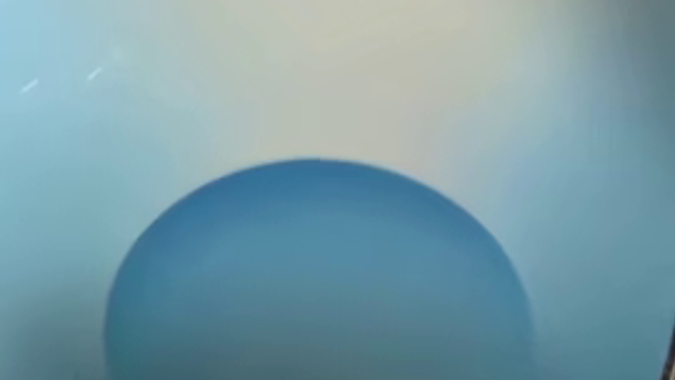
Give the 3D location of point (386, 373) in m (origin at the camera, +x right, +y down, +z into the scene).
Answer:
(0.004, 0.017, 0.075)

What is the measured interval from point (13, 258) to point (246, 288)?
0.020m

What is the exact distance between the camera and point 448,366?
75 millimetres

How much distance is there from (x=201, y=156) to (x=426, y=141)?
0.018 metres

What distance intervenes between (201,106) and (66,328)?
0.98 inches

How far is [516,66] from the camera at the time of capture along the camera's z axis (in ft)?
0.212

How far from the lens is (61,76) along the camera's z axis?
0.064 metres

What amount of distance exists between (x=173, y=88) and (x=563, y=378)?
44mm

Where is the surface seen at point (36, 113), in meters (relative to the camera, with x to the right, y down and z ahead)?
(-0.024, -0.006, 0.065)

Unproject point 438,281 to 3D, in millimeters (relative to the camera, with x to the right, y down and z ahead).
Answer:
(9, 8, 71)

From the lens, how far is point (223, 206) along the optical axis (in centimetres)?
6.8

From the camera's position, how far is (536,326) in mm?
74

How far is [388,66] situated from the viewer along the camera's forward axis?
0.064 metres

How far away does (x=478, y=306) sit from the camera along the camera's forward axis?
0.072 m

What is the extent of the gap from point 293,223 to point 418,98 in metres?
0.015

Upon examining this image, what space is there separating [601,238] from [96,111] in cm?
4.4

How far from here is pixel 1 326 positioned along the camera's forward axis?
7.2cm

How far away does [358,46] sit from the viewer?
0.064 m
